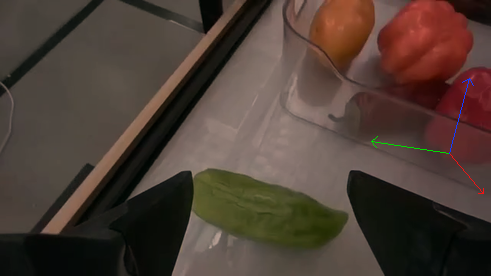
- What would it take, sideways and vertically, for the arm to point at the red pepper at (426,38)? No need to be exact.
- Right by 5 in and up by 3 in
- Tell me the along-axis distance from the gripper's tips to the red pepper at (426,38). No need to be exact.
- Approx. 5 in
